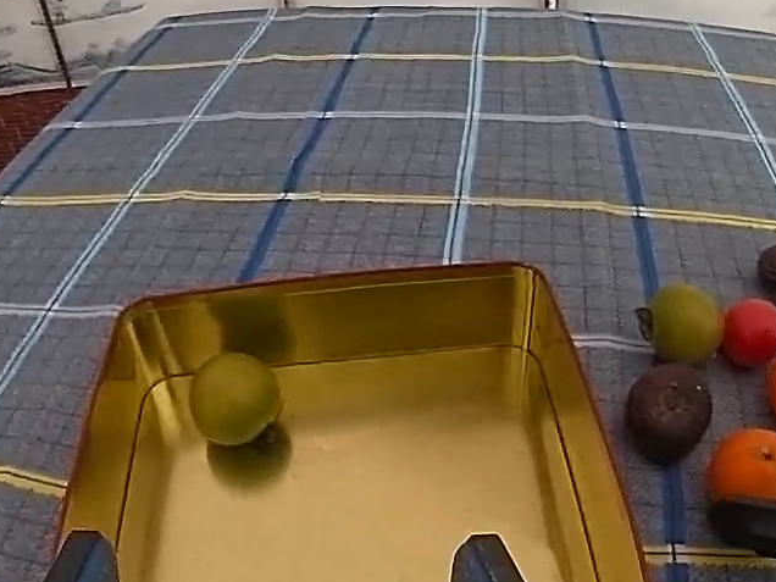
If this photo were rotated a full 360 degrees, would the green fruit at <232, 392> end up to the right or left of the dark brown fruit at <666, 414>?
Left
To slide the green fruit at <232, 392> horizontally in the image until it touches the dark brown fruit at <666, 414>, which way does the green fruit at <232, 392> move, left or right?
Right
